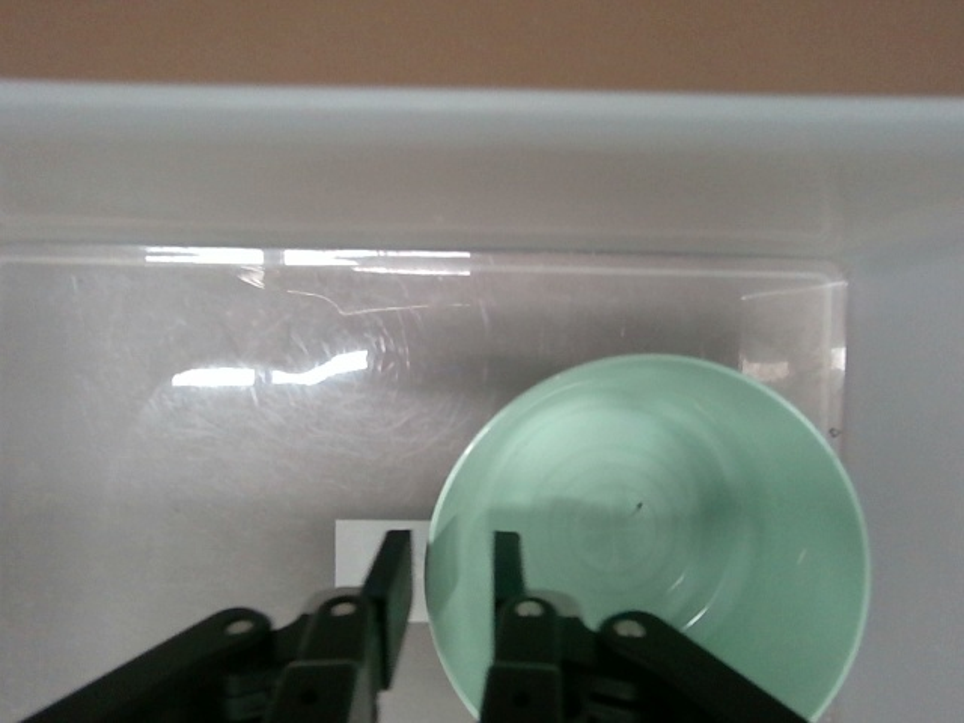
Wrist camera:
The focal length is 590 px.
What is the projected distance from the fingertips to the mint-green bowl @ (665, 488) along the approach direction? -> around 3.8 cm
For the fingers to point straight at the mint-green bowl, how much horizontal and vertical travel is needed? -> 7.1 cm right, 1.7 cm up
